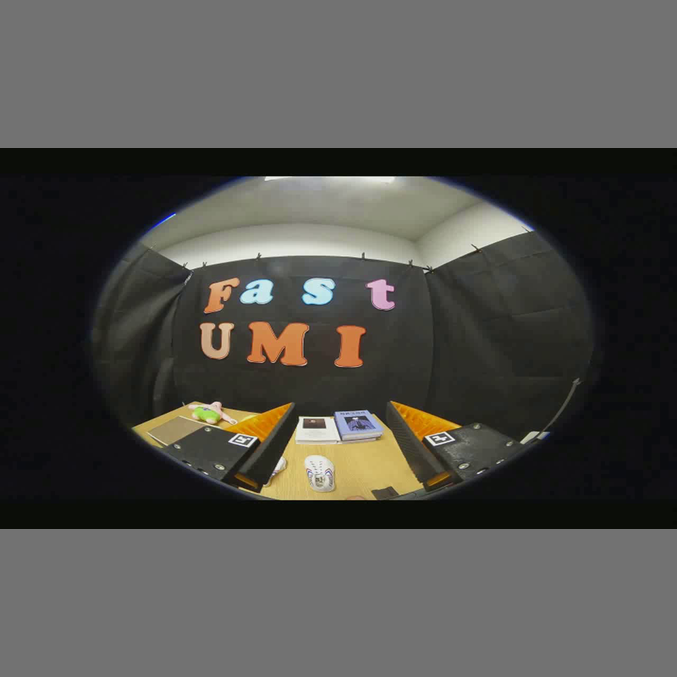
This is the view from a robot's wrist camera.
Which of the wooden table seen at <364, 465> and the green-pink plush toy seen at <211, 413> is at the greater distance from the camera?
the green-pink plush toy
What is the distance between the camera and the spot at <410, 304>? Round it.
109 centimeters
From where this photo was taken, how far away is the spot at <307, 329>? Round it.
98 centimeters
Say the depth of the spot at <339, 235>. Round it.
157 centimeters
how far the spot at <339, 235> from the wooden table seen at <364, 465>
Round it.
220 centimeters
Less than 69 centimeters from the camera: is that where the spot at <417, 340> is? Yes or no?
no
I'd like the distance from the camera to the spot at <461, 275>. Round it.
86 centimeters
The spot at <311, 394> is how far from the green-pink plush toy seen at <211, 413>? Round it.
57 centimeters
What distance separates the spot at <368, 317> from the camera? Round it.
104 centimeters
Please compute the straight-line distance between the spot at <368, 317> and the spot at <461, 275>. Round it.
74 centimeters
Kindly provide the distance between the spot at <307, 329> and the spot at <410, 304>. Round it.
70 centimeters
